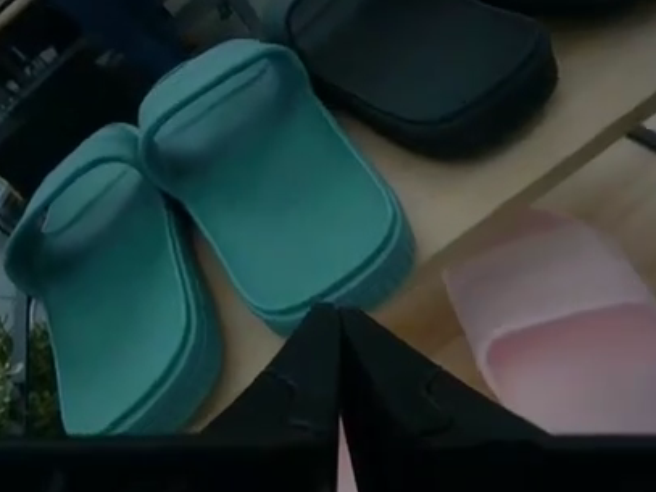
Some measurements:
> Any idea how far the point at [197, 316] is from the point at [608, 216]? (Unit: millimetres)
283
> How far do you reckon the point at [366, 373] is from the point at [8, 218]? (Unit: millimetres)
2984
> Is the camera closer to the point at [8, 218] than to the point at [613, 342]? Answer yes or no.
no
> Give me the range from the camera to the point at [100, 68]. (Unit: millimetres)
2044
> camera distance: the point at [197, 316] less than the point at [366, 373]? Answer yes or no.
no
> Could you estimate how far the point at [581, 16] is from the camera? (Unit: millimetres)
262
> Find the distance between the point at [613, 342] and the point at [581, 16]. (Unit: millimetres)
174
